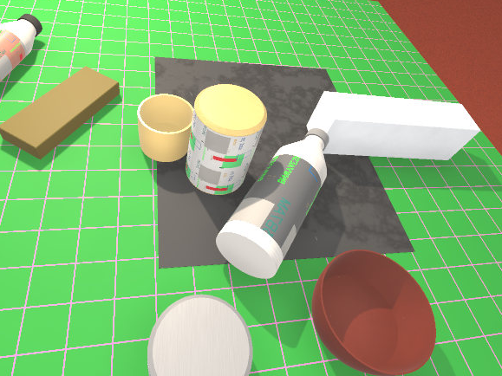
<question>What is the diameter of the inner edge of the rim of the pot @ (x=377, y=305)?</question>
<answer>about 10.5 cm</answer>
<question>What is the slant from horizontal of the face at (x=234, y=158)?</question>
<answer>about 90°</answer>
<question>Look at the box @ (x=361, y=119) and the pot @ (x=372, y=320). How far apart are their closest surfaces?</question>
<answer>about 16.3 cm</answer>
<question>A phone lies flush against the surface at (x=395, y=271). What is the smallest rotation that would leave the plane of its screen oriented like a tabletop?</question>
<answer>about 86°</answer>
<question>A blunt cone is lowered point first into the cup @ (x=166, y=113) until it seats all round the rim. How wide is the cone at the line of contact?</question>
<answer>about 6.1 cm</answer>
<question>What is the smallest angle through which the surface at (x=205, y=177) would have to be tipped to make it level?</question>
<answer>about 90°</answer>
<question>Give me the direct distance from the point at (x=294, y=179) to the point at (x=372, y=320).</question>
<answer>about 16.0 cm</answer>
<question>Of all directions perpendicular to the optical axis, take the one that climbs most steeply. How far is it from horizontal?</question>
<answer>about 37°</answer>
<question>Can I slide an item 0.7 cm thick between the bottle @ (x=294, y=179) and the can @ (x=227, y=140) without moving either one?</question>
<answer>yes</answer>
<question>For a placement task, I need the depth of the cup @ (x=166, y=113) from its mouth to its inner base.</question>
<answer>about 4.6 cm</answer>
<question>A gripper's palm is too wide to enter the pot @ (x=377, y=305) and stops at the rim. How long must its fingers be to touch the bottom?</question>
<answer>about 4.3 cm</answer>
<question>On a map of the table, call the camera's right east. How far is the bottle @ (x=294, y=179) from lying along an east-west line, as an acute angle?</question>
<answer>about 61°</answer>
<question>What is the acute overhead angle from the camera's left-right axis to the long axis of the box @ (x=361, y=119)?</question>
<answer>about 7°</answer>
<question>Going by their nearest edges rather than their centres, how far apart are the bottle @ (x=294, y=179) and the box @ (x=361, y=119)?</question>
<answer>about 0.6 cm</answer>
